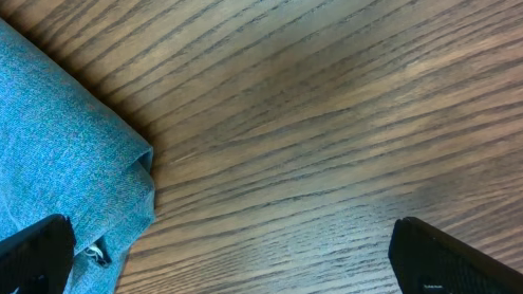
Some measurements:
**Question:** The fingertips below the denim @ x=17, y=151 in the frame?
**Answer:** Yes.

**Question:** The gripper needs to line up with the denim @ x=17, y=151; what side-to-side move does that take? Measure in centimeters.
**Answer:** 9.8 centimeters to the left.

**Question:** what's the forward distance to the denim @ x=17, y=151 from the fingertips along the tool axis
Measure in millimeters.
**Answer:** 60 millimeters.

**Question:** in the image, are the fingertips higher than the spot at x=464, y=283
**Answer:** Yes.

